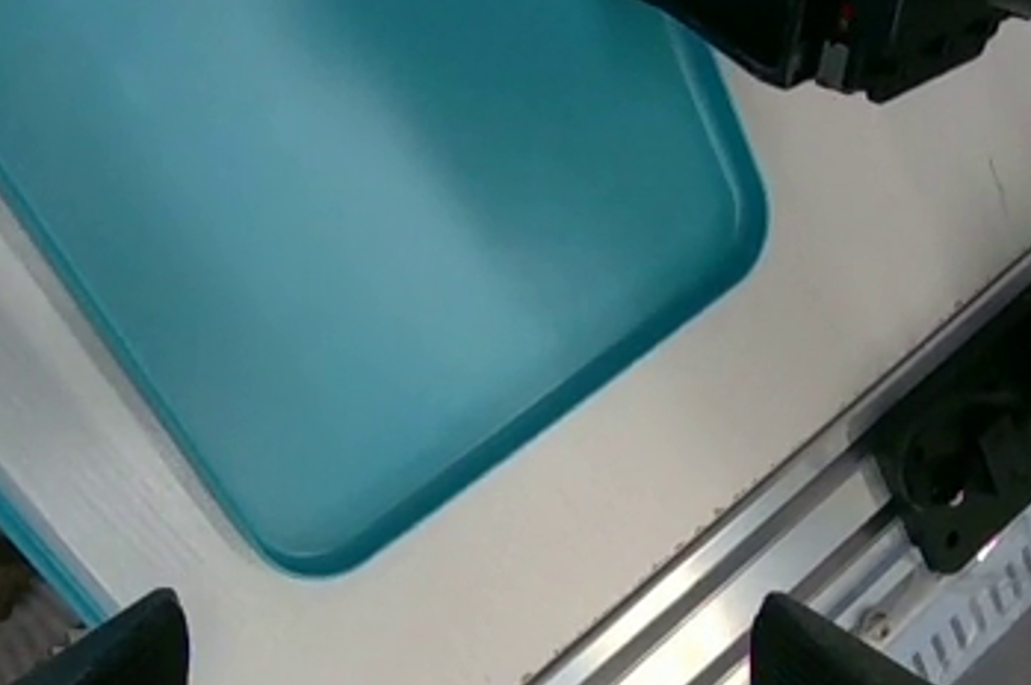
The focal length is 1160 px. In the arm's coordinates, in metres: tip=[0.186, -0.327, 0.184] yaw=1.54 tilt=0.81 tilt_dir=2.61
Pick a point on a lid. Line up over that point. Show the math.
Lid: pixel (329, 155)
Going straight down, the gripper lands at: (179, 444)
Offset right in the image ≈ 0.041 m
Offset up in the image ≈ 0.073 m
Image right, in the arm's axes = (cos(yaw), sin(yaw)) = (cos(1.54), sin(1.54)) = (0.031, 1.000)
Image up, in the arm's axes = (-sin(yaw), cos(yaw)) = (-1.000, 0.031)
Move = offset right * image right + offset up * image up = 0.041 * (0.031, 1.000) + 0.073 * (-1.000, 0.031) = (-0.072, 0.043) m
Goal = tip + move = (0.186, -0.327) + (-0.072, 0.043) = (0.114, -0.284) m
Distance to move = sqrt((-0.072)^2 + 0.043^2) = 0.084 m
Lined up already (within 0.02 m)? 0.084 >= 0.02, so no
